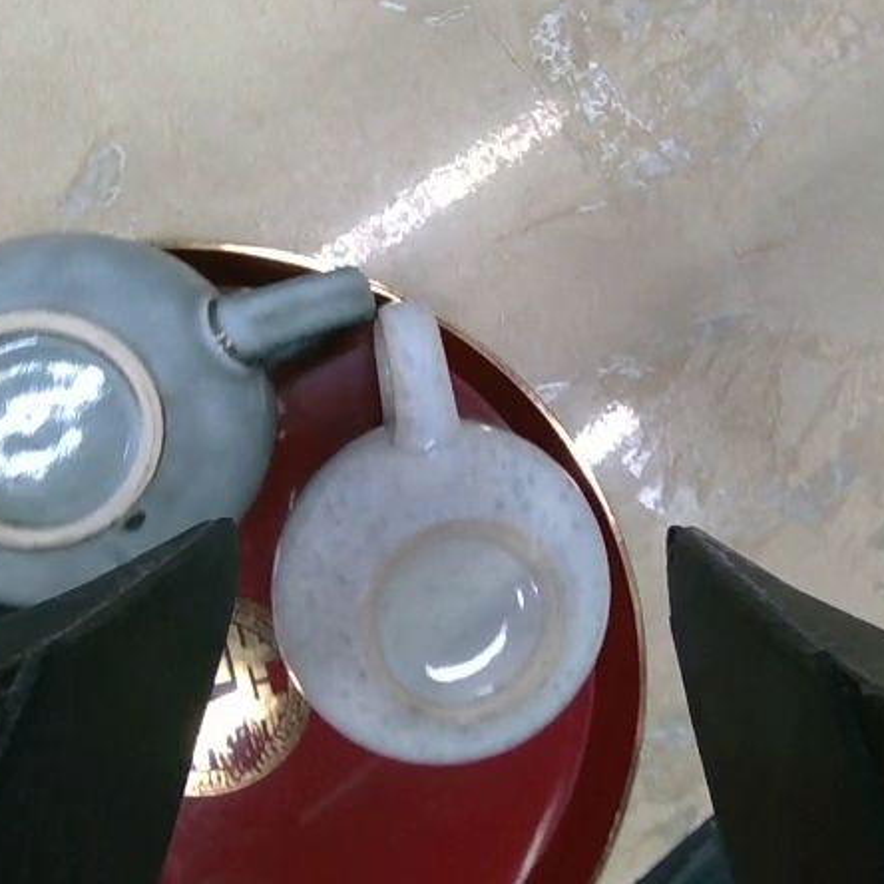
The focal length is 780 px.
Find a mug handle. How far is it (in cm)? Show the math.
Position in the image: (415, 387)
Edge pixels: (379, 383), (447, 369)
Size in pixels = sqrt((447 - 379)^2 + (383 - 369)^2) = 69 px
True size ≈ 1.9 cm
Distance from the camera = focal length * true size / size in pixels = 780 * 1.9 / 69 = 21.5 cm
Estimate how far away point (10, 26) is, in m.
0.24
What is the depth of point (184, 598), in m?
0.12
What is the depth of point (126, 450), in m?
0.17
